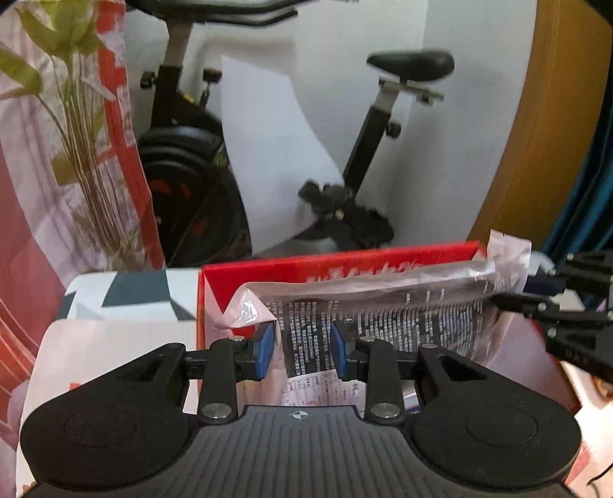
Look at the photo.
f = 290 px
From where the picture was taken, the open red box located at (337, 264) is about twenty-six centimetres away.
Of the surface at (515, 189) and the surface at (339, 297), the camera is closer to the surface at (339, 297).
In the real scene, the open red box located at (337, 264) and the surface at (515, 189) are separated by fifty-nine centimetres, point to point.
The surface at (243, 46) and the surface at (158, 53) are thirty-three centimetres apart.
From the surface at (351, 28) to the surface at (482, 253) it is ninety-two centimetres.
